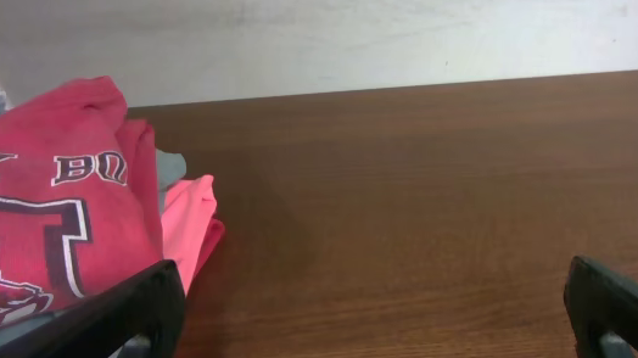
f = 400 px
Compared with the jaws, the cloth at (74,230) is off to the left.
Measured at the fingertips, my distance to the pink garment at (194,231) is 27.3 centimetres.
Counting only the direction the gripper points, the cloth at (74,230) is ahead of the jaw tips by 8.6 centimetres.
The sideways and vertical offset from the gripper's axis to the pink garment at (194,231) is 14.9 centimetres left and 13.7 centimetres down.
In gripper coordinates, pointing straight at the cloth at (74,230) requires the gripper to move down.
